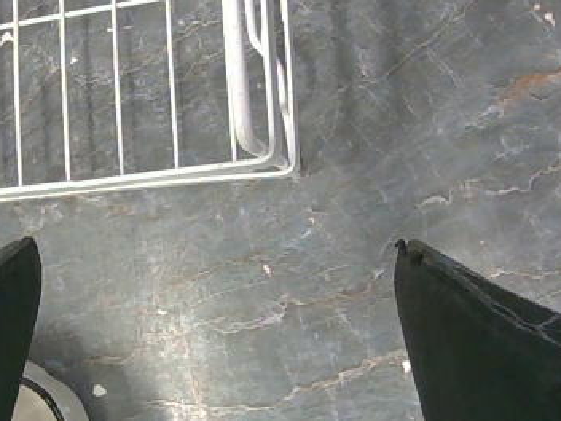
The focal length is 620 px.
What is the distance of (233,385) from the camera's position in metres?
0.313

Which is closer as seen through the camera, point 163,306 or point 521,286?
point 521,286

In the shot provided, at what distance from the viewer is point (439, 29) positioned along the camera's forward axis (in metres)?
0.301

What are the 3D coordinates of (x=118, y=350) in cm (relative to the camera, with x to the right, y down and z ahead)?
(-8.5, 7.3, 32.3)

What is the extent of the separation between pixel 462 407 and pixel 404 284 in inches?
1.51

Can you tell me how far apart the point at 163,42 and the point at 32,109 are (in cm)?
8.4

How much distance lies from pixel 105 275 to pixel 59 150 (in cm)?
7.3

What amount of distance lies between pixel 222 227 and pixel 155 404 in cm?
9.8

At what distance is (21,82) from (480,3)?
244 millimetres

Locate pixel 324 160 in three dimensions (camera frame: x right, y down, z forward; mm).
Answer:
(21, -25, 308)

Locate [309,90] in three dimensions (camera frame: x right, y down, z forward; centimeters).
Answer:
(1.4, -6.0, 31.0)

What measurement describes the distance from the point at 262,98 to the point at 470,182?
107mm

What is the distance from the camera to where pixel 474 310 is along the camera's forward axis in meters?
0.107

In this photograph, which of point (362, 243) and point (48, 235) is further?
point (48, 235)

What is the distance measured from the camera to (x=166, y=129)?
0.322m

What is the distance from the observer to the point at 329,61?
309 mm

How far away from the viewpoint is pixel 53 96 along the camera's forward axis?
33.3 cm

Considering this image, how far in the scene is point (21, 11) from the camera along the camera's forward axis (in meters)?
0.338

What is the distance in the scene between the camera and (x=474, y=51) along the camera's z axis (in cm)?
29.8

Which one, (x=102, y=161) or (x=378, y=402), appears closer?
(x=378, y=402)

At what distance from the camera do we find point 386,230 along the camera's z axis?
30.3cm
